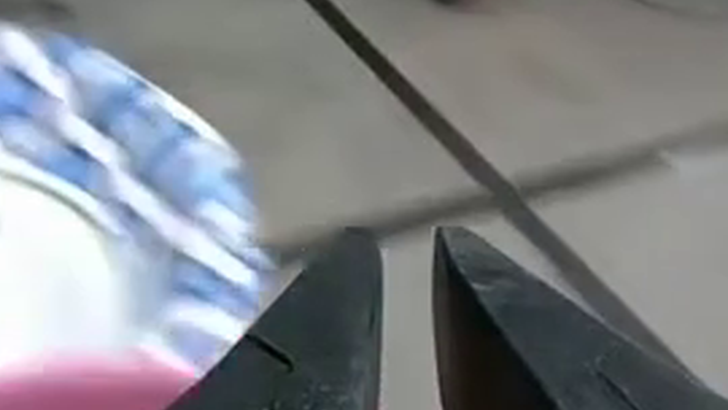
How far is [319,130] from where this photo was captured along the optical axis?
2.046 m

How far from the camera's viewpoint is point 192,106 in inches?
80.42

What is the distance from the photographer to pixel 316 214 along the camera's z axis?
182.4 centimetres

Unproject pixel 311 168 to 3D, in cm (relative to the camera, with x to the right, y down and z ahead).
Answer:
(-11.7, -8.3, 193.7)

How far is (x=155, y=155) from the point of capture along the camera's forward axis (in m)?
0.265

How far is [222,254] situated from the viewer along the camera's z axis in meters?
0.250

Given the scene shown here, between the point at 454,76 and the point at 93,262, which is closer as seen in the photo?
the point at 93,262

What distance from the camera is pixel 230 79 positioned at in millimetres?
2145

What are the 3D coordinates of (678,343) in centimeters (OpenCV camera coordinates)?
(59.9, 26.2, 172.5)

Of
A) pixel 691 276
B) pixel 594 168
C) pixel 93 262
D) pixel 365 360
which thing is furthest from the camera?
pixel 594 168

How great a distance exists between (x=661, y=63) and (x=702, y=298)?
950 millimetres

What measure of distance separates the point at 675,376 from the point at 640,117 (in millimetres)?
2349

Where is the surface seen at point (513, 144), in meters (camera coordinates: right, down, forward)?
(0.358, -0.149, 2.125)

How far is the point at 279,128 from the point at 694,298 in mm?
964

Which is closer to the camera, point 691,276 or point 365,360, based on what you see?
point 365,360

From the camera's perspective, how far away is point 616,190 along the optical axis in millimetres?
2058

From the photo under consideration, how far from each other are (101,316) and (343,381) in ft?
0.637

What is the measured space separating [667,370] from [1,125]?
9.59 inches

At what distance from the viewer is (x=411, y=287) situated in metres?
1.699

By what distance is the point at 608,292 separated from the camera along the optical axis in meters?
1.798

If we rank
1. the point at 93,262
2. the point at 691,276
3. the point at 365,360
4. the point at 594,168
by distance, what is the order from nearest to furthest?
the point at 365,360, the point at 93,262, the point at 691,276, the point at 594,168

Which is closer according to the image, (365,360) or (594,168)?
(365,360)

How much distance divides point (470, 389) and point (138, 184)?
0.191 m
